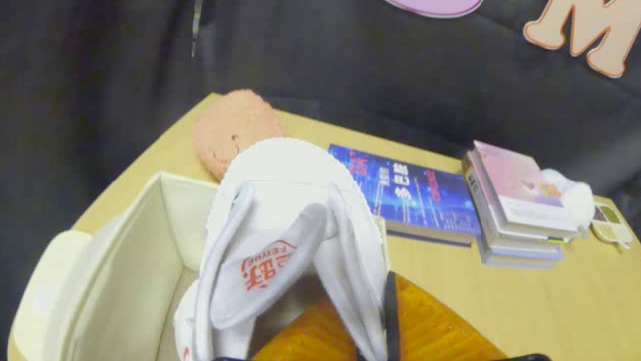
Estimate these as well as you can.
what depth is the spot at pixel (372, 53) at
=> 68.4 cm
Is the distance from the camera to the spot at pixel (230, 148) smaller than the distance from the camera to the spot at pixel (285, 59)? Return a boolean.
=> true
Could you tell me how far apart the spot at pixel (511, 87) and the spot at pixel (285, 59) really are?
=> 55.6 cm
